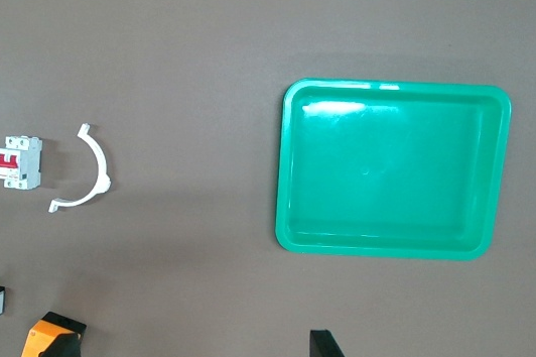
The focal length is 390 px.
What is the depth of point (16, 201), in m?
0.637
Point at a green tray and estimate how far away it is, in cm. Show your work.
Position in the image: (392, 164)
Edges: (280, 164), (501, 174)
Apparent size = sqrt((501 - 280)^2 + (174 - 164)^2) = 221 px
Physical size: about 33.0 cm
Distance = focal length * physical size / apparent size = 390 * 33.0 / 221 = 58.2 cm
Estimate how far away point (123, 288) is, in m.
0.655
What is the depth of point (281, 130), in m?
0.604
